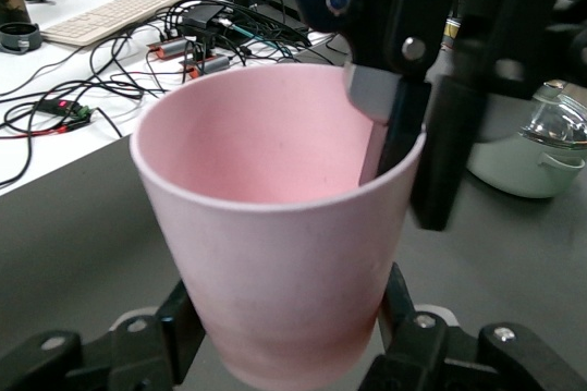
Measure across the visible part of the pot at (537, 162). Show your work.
Real size ≈ 22.8 cm
Opposite edges: (499, 189), (582, 105)
Apparent size = √((582 − 499)² + (189 − 105)²) = 118 px
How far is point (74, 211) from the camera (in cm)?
57.3
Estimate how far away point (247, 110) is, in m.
0.136
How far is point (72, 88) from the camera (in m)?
0.794
